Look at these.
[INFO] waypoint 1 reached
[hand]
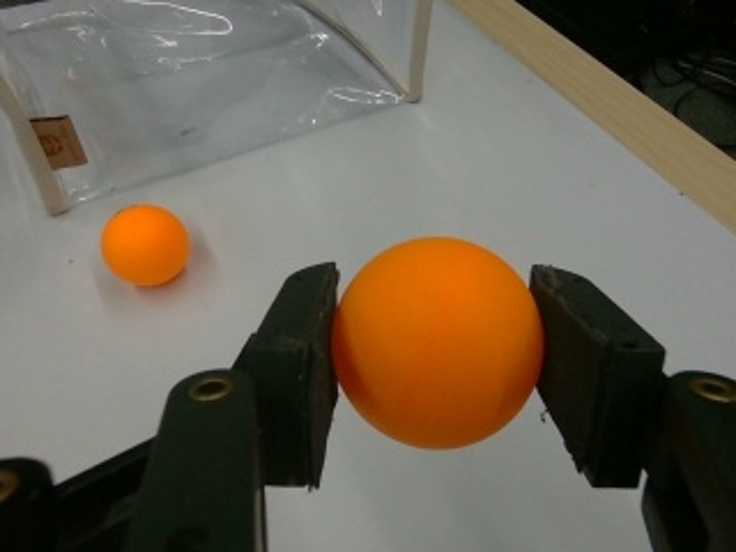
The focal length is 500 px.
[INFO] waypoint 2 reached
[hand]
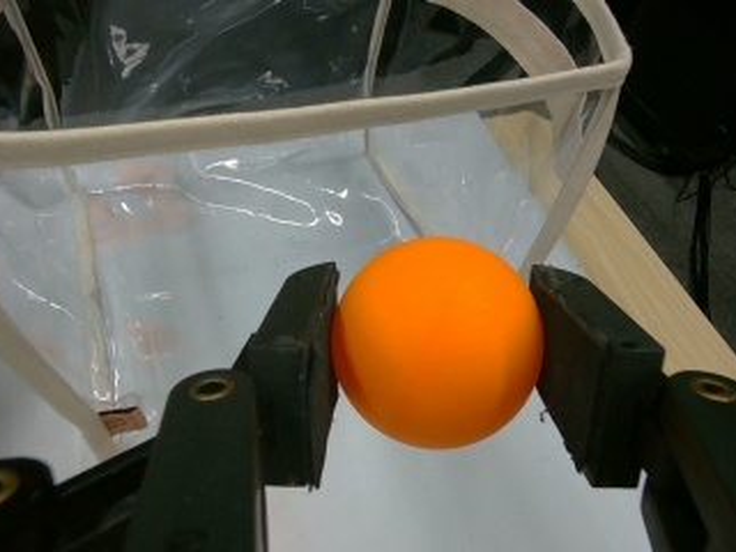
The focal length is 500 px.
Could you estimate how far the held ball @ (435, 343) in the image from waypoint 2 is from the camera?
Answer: 3 inches
